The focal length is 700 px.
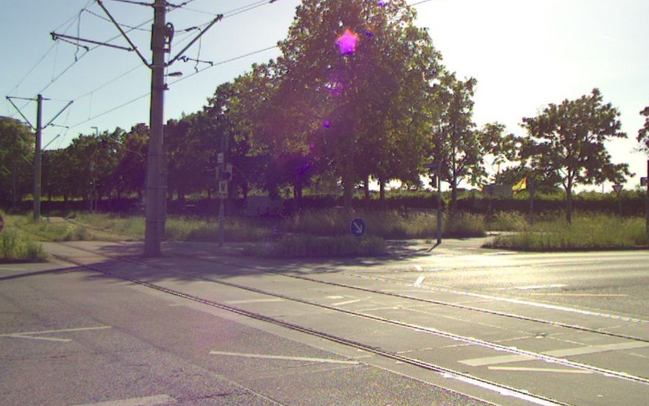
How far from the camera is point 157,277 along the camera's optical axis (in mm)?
12974

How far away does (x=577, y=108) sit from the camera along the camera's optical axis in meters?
46.5

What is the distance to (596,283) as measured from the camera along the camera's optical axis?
14279mm

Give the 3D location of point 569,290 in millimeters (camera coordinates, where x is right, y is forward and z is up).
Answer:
(4487, 13118, -1545)

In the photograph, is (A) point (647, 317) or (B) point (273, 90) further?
(B) point (273, 90)

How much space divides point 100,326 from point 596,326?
20.2ft

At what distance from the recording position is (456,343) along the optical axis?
7.71m

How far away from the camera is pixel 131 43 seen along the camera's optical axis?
725 inches

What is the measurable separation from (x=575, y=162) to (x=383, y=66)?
2495cm

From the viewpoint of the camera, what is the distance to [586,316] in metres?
10.1

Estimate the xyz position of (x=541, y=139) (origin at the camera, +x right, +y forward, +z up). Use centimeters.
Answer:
(1451, 4786, 406)

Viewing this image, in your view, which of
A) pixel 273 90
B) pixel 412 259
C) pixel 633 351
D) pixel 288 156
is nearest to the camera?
pixel 633 351

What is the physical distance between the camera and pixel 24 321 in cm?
832

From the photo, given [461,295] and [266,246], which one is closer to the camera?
[461,295]

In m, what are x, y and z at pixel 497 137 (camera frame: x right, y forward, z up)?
(13.04, 53.63, 4.72)

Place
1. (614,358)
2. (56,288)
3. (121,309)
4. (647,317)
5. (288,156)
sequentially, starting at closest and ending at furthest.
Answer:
(614,358)
(121,309)
(647,317)
(56,288)
(288,156)

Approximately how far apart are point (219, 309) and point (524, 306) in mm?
4638

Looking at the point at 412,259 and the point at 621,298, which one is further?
the point at 412,259

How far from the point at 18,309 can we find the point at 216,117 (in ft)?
184

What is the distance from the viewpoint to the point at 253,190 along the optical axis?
224 feet

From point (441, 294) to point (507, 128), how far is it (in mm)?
40178

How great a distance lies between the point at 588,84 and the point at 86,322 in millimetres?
45218

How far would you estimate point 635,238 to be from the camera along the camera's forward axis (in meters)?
29.2
